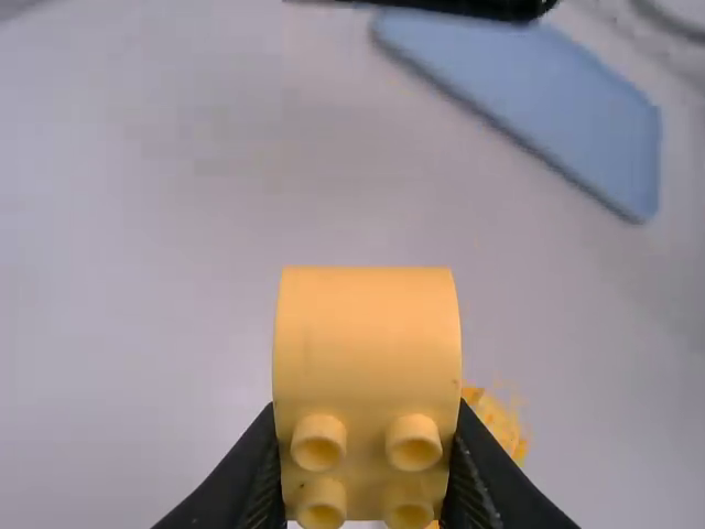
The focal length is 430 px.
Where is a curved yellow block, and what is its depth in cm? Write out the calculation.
Location: (368, 357)
Edges: (273, 398), (459, 398)
Apparent span = 459 - 273 = 186 px
True span ~ 3.4 cm
Depth = focal length * true span / apparent span = 430 * 3.4 / 186 = 7.9 cm
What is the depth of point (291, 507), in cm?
8.4
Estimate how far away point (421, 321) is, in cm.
8.0
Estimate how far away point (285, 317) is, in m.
0.080
